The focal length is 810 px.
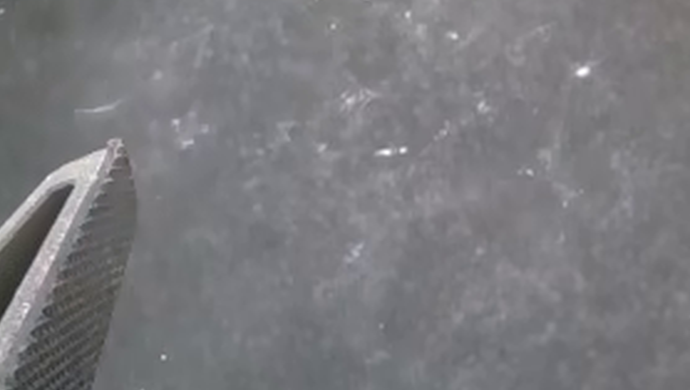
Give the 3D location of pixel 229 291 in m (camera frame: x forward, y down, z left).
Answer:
(0.272, 0.033, 0.039)

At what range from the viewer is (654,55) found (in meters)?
0.286

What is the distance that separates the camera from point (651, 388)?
223 millimetres

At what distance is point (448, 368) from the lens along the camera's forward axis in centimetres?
24.0

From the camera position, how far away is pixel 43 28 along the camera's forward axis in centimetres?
36.7

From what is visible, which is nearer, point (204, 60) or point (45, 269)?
point (45, 269)

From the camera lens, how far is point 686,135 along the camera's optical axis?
265mm

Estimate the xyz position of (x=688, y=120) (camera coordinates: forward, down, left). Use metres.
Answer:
(0.268, -0.025, -0.116)

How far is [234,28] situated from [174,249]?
10.6 centimetres

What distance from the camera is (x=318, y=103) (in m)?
0.308

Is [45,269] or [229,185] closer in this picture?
[45,269]

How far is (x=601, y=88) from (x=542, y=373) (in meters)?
0.108

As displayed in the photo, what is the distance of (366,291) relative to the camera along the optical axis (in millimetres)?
261

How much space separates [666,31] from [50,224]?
9.79 inches

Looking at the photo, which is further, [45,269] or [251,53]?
[251,53]

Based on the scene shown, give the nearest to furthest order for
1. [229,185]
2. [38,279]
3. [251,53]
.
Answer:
[38,279] → [229,185] → [251,53]

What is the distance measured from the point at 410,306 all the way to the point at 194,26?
16.5cm

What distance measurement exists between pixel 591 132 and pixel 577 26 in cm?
5.0

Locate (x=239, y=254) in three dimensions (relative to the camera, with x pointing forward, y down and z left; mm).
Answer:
(279, 21, 36)

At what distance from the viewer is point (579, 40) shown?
0.976 feet

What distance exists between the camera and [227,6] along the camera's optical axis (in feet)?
1.148

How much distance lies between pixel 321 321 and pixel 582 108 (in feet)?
0.383

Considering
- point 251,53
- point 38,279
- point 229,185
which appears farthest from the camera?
point 251,53
